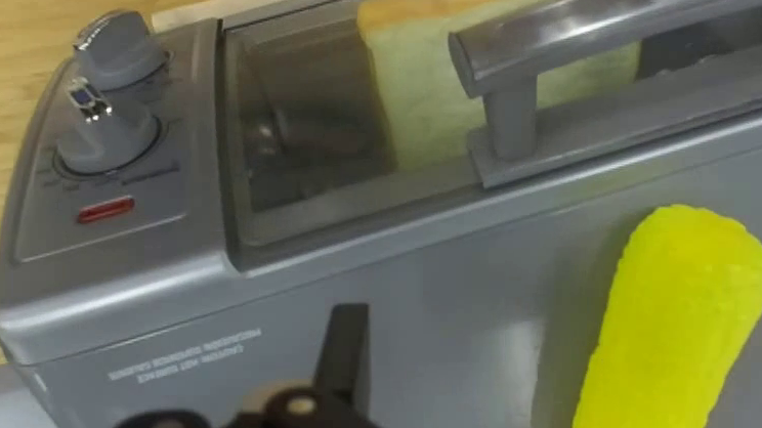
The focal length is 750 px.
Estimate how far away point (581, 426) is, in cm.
27.2
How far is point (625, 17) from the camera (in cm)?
20.2
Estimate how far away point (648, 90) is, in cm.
24.7
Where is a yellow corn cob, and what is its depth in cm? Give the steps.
Pixel: (691, 282)
Endpoints: (598, 342), (723, 380)
Size in the image = √((723 − 598)² + (380 − 342)²) = 131 px
True size ≈ 4.1 cm
Depth = focal length × true size / size in the image = 750 × 4.1 / 131 = 23.5 cm
